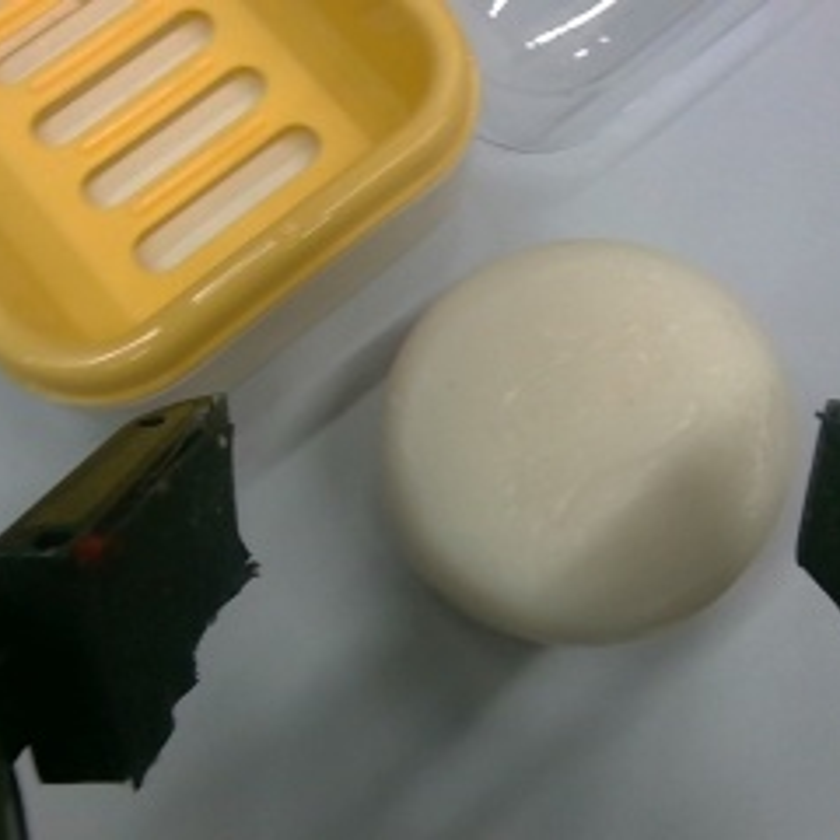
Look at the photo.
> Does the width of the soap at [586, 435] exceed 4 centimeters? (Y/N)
Y
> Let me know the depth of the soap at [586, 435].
Somewhere near 11.3 centimeters.
